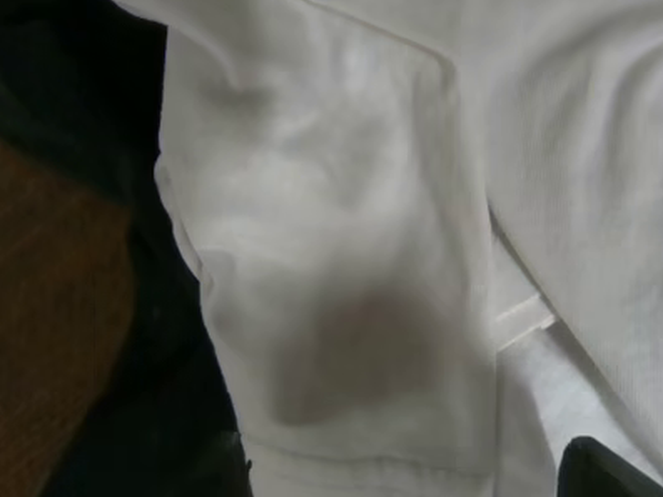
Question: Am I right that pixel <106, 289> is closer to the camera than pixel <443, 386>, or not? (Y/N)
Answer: N.

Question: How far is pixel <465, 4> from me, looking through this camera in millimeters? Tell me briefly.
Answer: Roughly 113 millimeters.

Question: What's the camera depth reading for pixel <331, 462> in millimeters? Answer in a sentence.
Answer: It's 113 millimeters away.

